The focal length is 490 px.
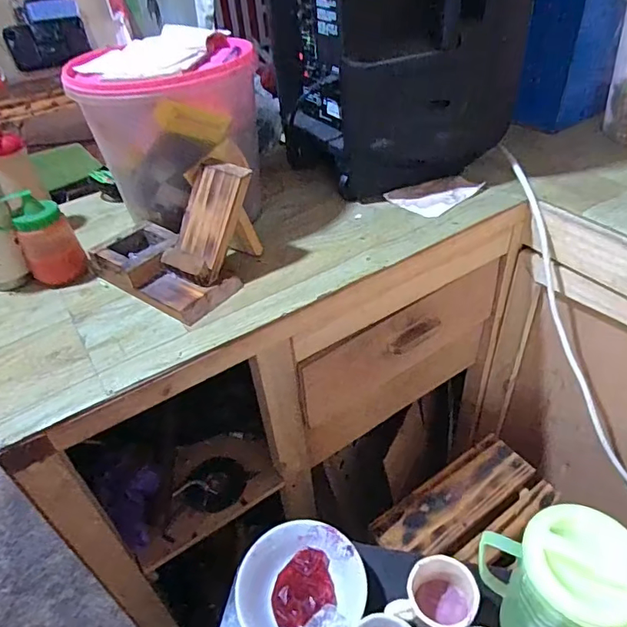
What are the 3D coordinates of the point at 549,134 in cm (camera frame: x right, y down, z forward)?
(44.7, -34.0, 92.6)

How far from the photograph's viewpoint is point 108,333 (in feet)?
1.99

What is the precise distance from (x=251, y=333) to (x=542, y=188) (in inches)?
20.53

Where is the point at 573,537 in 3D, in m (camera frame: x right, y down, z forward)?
(0.246, 0.212, 0.462)

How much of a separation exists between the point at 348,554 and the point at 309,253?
1.328ft

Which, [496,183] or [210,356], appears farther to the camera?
[496,183]

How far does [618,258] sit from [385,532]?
545 mm

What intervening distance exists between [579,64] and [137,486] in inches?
40.33

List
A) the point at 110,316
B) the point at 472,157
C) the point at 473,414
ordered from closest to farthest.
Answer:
the point at 110,316
the point at 472,157
the point at 473,414

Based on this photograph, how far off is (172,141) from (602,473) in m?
0.92

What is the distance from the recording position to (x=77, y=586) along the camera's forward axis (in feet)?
4.57

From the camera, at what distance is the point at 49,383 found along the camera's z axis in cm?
54.3

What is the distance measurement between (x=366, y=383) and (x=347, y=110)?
41.2 cm

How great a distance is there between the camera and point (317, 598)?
23.64 inches

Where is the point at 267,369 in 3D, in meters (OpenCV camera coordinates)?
(-0.061, 0.074, 0.638)

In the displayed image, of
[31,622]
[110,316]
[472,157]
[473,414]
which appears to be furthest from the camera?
[31,622]

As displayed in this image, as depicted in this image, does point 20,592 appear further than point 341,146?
Yes

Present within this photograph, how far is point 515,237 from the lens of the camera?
2.631ft

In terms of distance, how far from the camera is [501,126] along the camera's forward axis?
0.79 m

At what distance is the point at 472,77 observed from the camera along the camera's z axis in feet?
2.31

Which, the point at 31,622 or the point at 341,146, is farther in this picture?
the point at 31,622

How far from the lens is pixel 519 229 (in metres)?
0.79

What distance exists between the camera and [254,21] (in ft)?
3.58
